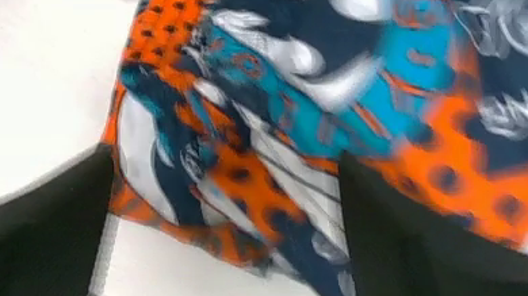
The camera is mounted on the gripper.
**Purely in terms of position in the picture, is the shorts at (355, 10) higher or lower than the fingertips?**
higher

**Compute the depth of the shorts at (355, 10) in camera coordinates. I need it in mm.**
239

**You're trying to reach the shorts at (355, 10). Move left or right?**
right

